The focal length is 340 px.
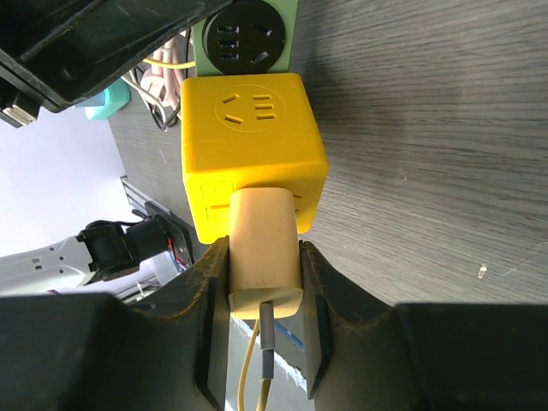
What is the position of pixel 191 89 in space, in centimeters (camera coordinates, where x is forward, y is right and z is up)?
(14.7, -3.7, 5.1)

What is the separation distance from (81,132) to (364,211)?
0.753 m

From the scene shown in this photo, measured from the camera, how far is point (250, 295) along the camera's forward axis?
0.094 metres

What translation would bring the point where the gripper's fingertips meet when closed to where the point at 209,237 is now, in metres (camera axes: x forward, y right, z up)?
(0.008, -0.028, 0.003)

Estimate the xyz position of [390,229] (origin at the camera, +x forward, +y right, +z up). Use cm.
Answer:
(18.5, 6.3, -1.3)

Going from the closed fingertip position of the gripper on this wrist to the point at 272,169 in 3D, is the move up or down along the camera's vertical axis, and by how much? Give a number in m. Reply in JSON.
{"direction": "up", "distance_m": 0.032}

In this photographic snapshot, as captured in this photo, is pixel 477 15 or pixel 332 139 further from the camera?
pixel 332 139

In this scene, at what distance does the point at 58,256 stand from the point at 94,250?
4.8 centimetres

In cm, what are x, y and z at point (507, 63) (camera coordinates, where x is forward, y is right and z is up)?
(11.5, 8.1, 4.9)

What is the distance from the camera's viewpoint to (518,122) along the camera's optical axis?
4.66 inches

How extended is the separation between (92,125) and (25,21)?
724 millimetres

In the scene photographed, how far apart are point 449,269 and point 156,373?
0.162 m

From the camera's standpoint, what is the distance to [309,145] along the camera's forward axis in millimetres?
136

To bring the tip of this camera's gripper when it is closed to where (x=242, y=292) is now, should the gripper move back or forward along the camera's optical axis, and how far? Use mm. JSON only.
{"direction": "back", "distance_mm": 64}

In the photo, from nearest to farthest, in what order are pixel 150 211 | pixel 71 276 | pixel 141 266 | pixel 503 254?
1. pixel 503 254
2. pixel 71 276
3. pixel 150 211
4. pixel 141 266

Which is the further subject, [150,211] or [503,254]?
[150,211]

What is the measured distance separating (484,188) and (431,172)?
0.077 feet

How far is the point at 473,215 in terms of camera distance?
0.144 metres

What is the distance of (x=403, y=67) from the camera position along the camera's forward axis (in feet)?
0.478

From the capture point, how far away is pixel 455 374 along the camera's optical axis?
2.9 cm

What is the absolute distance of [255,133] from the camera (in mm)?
137

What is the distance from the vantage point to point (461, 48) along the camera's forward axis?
0.125 metres

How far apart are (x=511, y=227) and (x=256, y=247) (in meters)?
0.102

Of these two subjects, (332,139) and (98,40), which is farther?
(332,139)

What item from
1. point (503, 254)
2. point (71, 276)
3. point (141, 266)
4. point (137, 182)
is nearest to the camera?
point (503, 254)

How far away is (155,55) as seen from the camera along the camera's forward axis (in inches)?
12.06

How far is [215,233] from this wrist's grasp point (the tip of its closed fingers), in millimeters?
26
